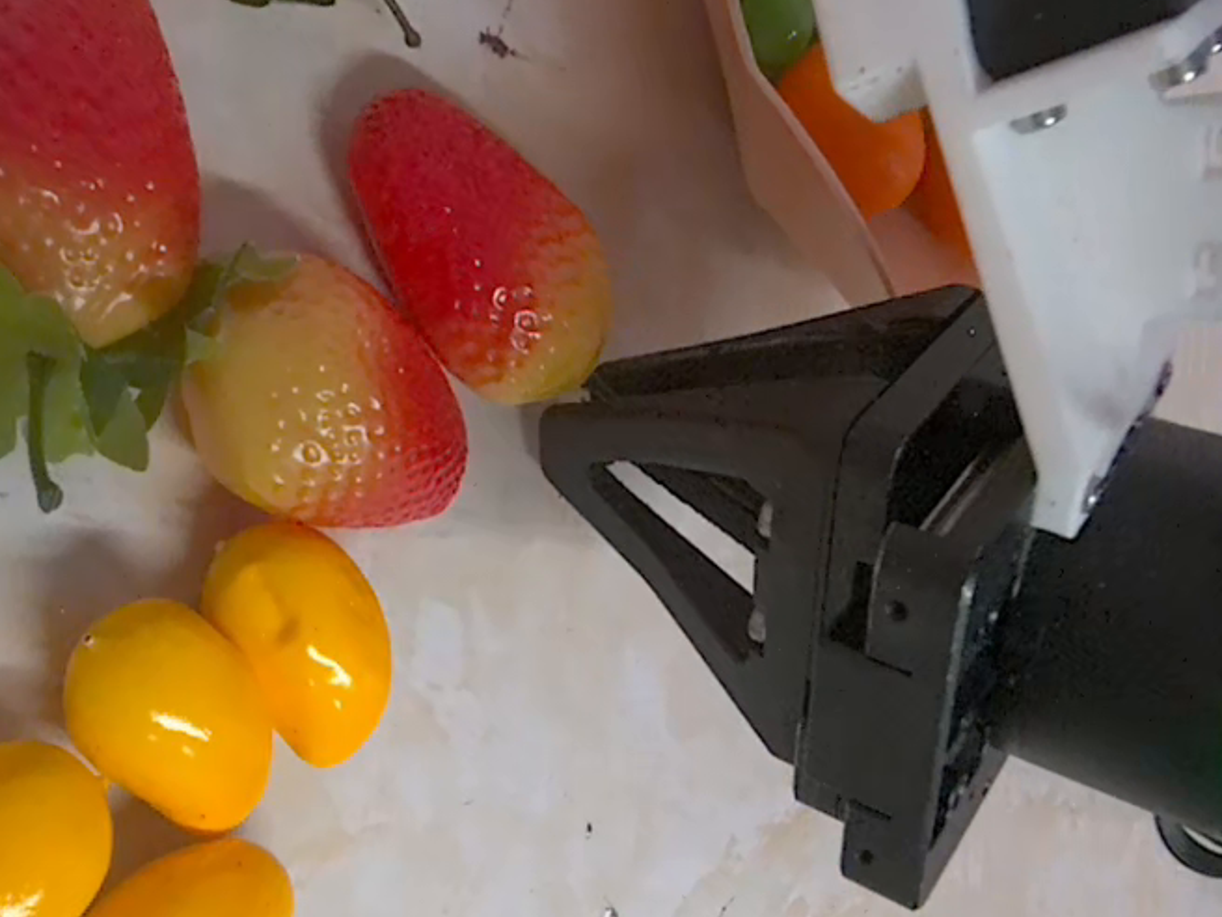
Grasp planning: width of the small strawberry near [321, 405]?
about 3.9 cm
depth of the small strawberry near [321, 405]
about 18.9 cm
